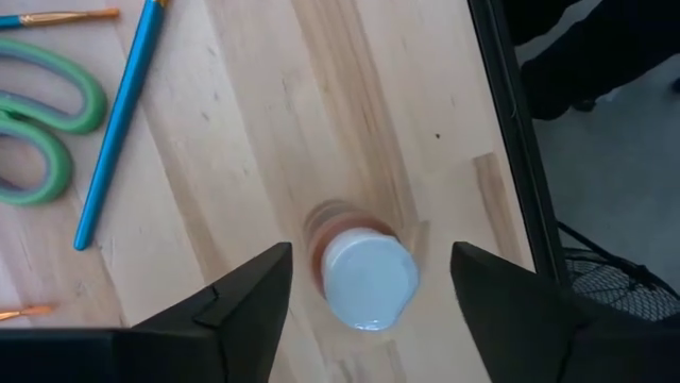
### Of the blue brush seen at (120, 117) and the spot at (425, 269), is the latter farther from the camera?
Yes.

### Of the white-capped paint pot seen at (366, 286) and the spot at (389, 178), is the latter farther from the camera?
Yes.

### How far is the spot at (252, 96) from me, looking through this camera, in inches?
Roughly 7.2 in.

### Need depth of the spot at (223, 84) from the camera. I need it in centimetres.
18.0 cm from the camera.

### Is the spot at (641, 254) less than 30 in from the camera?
No.

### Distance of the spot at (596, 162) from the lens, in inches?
The depth is 44.2 in.

